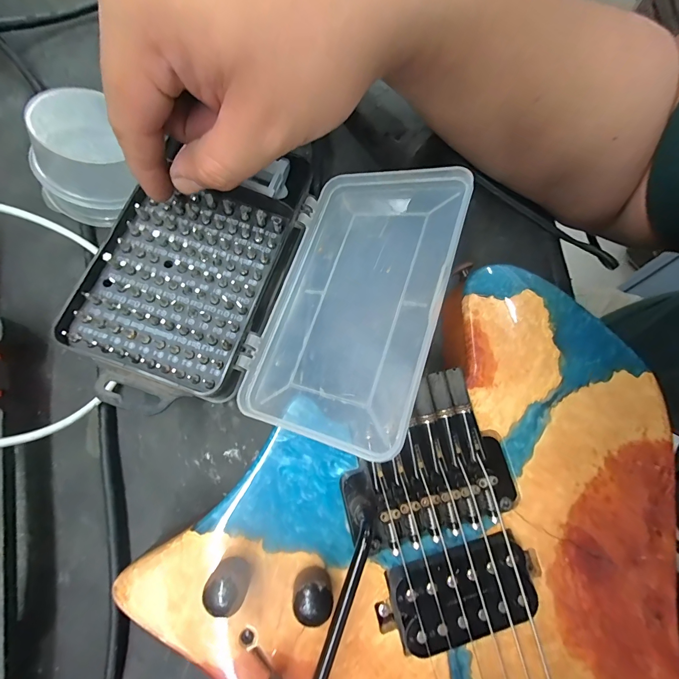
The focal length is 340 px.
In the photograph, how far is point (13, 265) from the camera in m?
0.226

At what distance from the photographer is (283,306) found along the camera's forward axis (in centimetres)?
19.9

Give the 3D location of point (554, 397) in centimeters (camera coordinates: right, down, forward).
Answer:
(12.3, 3.3, 19.2)

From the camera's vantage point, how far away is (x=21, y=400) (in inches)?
7.91

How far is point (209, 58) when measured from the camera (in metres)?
0.116

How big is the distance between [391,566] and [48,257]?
0.938ft

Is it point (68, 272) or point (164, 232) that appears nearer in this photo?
point (164, 232)

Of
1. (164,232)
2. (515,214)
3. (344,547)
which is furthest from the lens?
(515,214)

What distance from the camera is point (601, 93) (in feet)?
0.595

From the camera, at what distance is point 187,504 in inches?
8.04

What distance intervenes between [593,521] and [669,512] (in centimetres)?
4.5

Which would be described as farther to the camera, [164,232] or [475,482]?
[164,232]

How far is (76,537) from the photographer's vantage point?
196mm

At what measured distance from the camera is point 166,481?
0.204 m

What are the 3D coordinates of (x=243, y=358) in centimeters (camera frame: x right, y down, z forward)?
(-5.2, 1.0, 18.2)

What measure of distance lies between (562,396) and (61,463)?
11.66 inches

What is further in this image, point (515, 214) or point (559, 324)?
point (515, 214)

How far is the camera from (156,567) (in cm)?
15.8

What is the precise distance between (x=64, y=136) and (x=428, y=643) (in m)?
0.324

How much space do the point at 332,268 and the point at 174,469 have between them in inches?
6.14

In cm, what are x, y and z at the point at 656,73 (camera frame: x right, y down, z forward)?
(17.9, -15.0, 19.1)

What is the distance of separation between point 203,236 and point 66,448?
0.151 metres

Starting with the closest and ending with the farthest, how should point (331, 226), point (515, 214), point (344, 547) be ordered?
1. point (344, 547)
2. point (331, 226)
3. point (515, 214)
